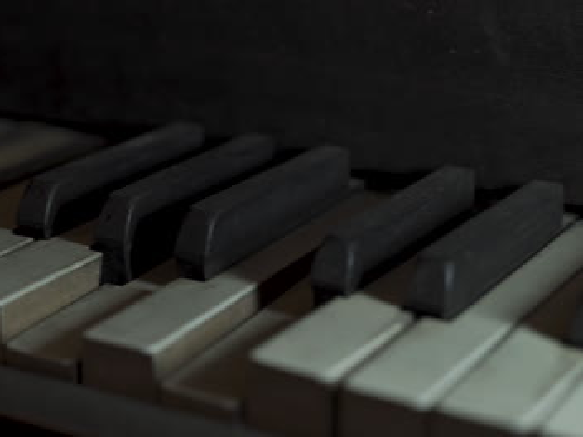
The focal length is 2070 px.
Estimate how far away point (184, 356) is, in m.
0.597
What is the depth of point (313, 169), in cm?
70.7
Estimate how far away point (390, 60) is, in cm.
72.3
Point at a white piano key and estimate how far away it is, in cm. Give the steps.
Position in the image: (192, 313)
Edge pixels: (86, 383), (375, 197)
Size in the image = sqrt((375 - 86)^2 + (383 - 197)^2) = 344 px
True size: about 10.0 cm
Depth = focal length * true size / size in the image = 2070 * 10.0 / 344 = 60.2 cm
